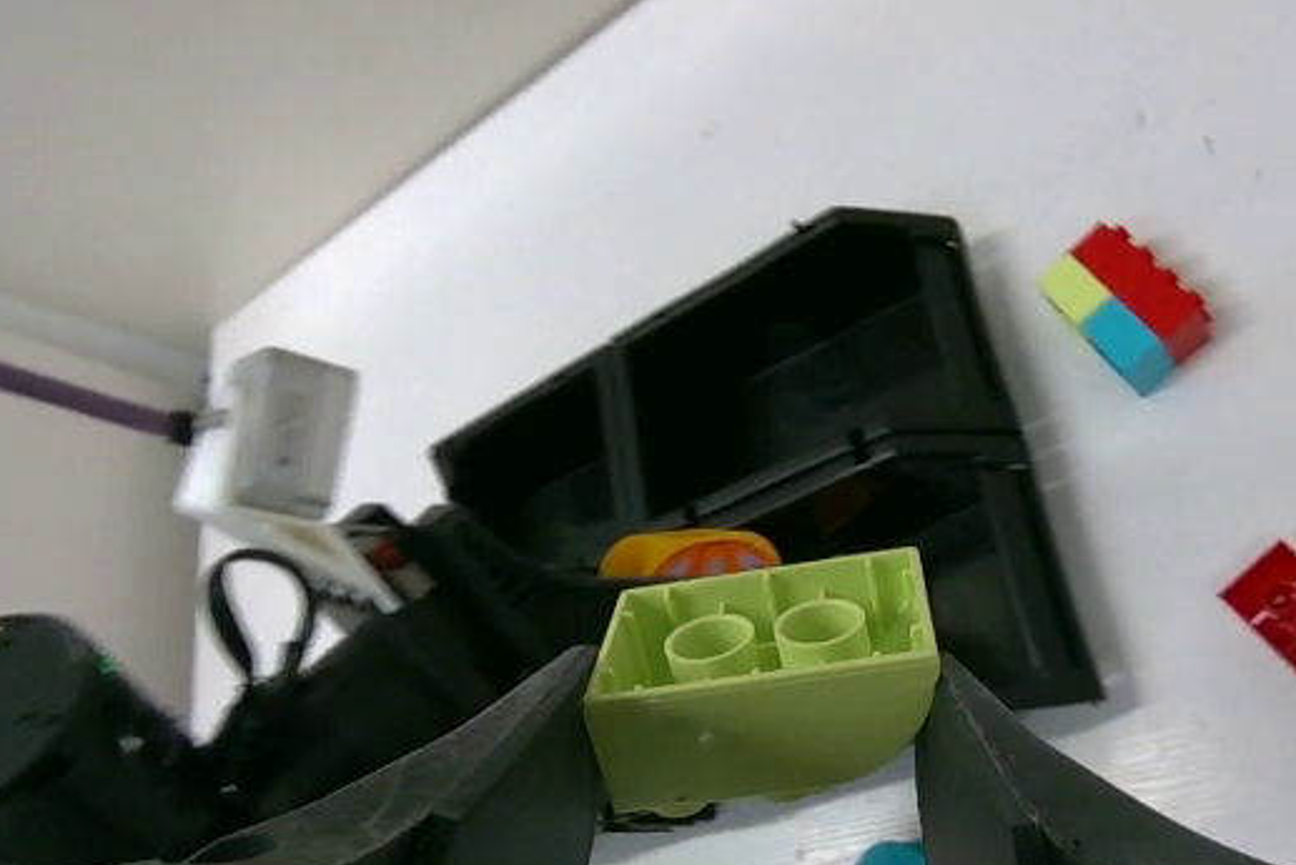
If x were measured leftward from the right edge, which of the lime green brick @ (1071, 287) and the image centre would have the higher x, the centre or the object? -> the centre
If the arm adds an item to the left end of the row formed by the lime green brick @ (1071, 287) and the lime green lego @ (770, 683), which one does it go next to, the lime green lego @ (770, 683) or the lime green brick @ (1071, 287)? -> the lime green lego
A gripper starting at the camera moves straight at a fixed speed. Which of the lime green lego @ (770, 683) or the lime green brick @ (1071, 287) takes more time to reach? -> the lime green brick
